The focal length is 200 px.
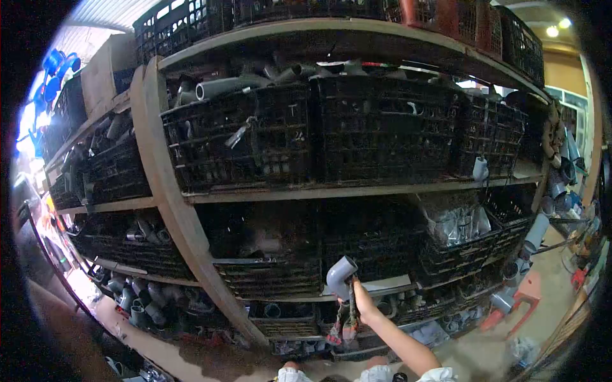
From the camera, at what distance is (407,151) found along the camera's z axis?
344mm

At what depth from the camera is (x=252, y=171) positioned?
1.157 feet

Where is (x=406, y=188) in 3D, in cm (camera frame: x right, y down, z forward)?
(19.0, -0.5, 38.0)

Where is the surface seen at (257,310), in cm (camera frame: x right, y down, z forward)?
(-22.0, 44.9, 61.6)

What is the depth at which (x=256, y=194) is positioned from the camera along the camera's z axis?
1.277ft

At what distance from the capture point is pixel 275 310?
0.625 metres

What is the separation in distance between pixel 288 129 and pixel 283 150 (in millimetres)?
39

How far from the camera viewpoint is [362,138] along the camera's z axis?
33.5 cm

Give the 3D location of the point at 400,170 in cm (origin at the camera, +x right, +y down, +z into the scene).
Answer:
(16.6, -3.9, 35.9)

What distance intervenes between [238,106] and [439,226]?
595 millimetres

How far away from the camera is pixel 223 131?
311 millimetres

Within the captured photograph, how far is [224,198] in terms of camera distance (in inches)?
15.92

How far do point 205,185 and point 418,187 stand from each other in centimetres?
44.4

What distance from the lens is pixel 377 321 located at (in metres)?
0.323

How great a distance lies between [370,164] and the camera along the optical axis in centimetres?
35.4

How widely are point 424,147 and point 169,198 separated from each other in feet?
1.970

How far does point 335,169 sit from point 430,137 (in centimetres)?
20.5
